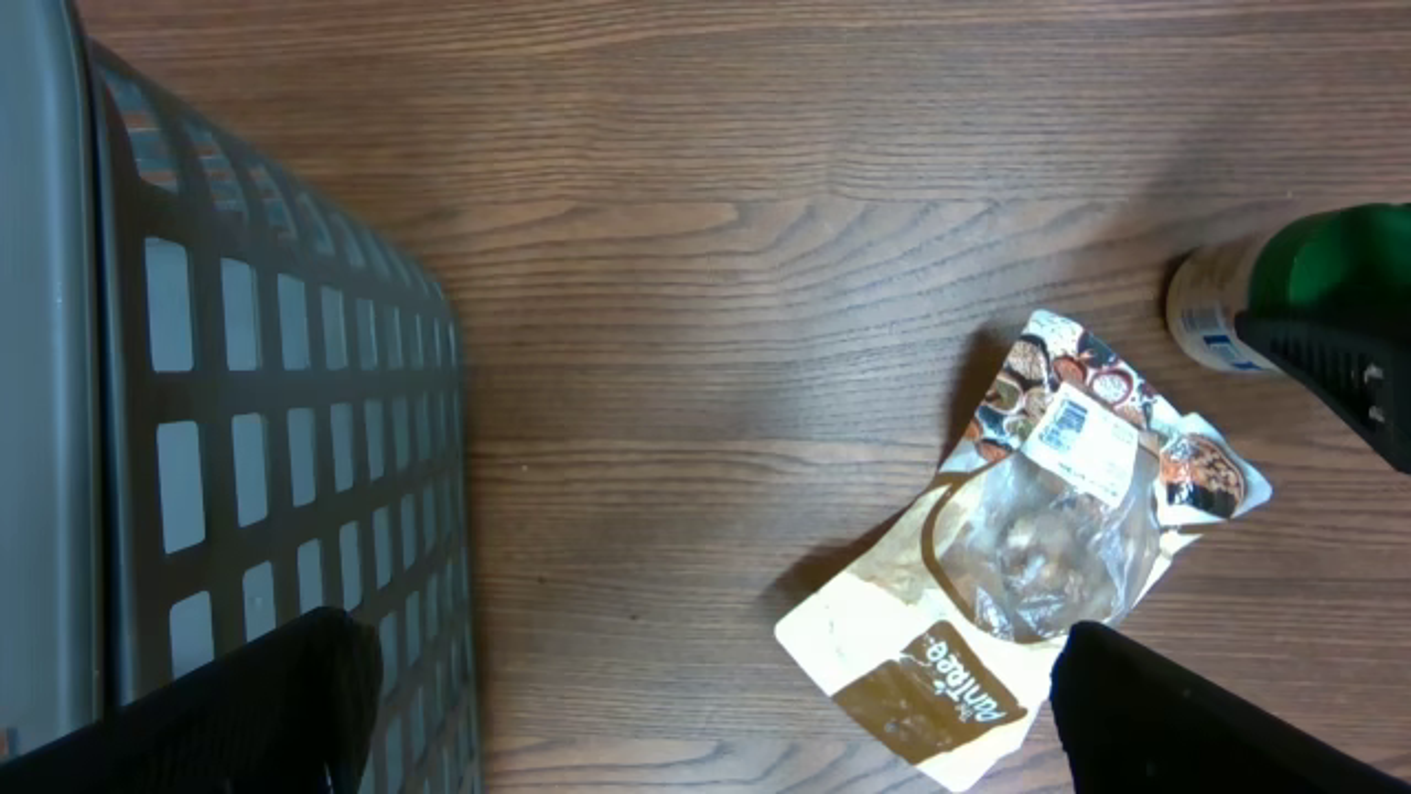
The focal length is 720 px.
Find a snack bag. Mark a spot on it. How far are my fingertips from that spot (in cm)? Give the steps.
Where the fingertips would meet: at (700, 652), depth: about 9.5 cm
Snack bag: at (1041, 537), depth: about 34.1 cm
Forward = object depth - fingertip depth = 34.1 - 9.5 = 24.6 cm
Right of the fingertips: about 16.1 cm
Down from the fingertips: about 3.2 cm
Straight-line distance = sqrt(forward^2 + right^2 + down^2) = sqrt(24.6^2 + 16.1^2 + 3.2^2) = 29.6 cm
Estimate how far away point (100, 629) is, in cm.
11.2
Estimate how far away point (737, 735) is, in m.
0.384
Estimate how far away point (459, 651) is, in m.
0.324
